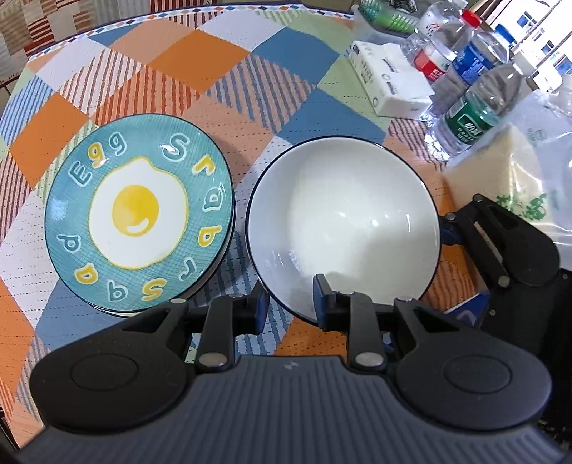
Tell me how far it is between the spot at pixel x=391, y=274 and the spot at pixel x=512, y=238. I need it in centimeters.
8.6cm
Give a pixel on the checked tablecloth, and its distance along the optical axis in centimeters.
x=222, y=71, 33.4cm
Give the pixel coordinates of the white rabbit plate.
This image doesn't seem to have a white rabbit plate in it.
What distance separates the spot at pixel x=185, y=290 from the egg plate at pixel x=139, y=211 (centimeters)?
About 9.5cm.
